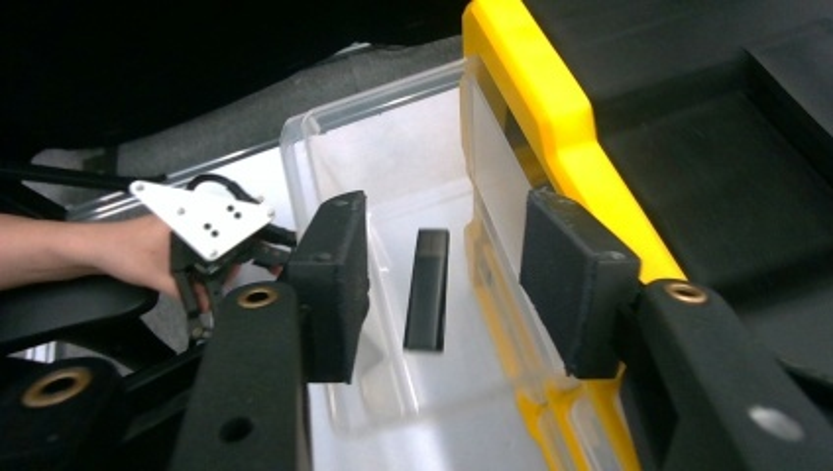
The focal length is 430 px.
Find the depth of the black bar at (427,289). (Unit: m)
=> 0.202 metres
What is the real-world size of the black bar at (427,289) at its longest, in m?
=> 0.059 metres
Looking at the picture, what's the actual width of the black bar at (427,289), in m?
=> 0.016 metres
